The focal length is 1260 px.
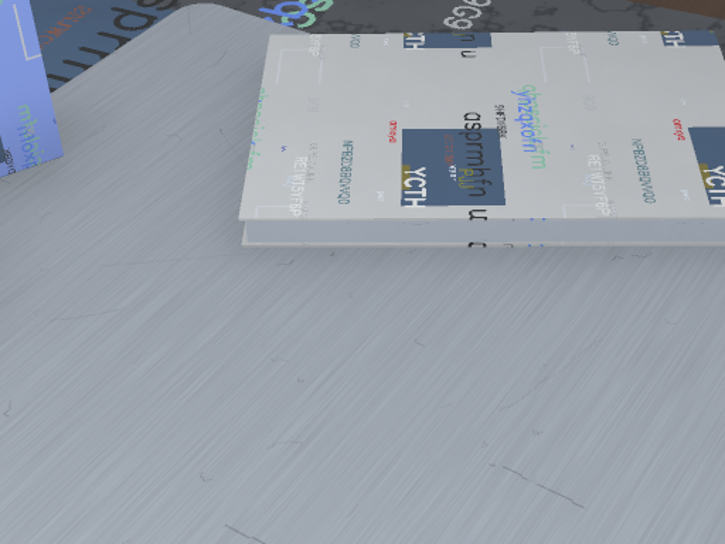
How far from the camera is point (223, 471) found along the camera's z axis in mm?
363

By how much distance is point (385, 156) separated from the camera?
458 mm

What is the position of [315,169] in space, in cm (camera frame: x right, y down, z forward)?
(-1.7, -3.7, 45.3)

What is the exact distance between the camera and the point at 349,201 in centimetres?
43.8

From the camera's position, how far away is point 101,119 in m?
0.505

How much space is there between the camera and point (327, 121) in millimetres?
477

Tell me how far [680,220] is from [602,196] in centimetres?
2.7

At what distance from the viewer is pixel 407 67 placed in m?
0.504

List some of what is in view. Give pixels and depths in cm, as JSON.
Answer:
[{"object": "book", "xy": [501, 143], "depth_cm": 46.2}]

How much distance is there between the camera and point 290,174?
451mm

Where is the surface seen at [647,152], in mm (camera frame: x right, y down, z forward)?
(103, -43, 455)

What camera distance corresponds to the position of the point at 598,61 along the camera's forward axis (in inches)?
19.81
